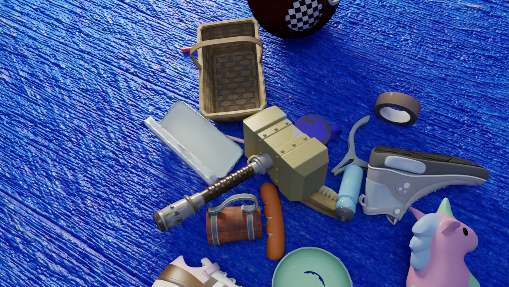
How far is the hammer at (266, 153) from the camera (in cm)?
69.7
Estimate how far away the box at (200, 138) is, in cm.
80.4
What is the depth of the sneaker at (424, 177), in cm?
76.0
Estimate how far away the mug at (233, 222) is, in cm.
75.9
